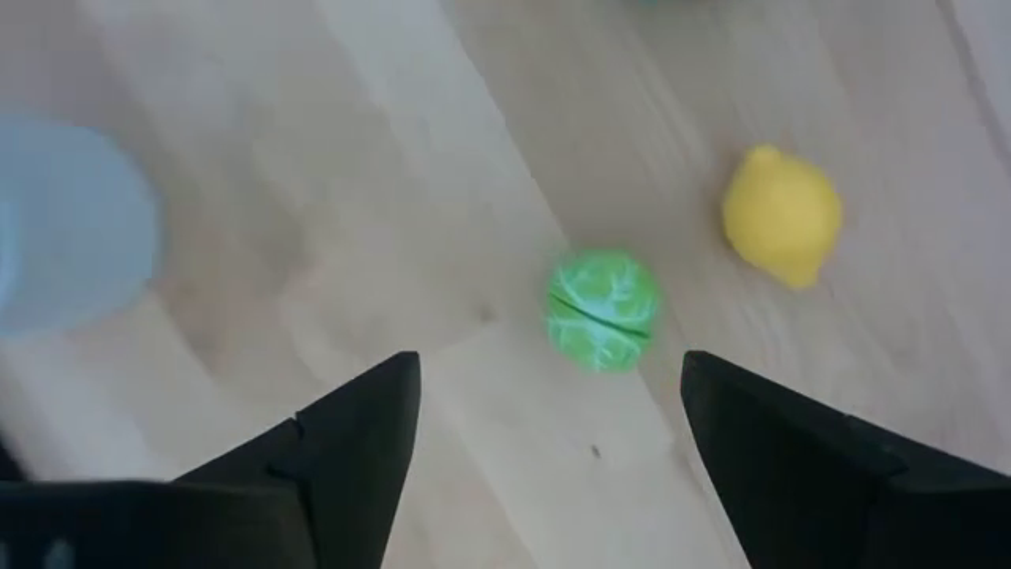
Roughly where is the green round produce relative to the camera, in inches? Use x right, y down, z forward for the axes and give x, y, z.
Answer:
[1.5, 0.0, 8.0]
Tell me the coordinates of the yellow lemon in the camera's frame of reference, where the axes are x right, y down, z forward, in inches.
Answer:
[4.1, -1.3, 7.8]
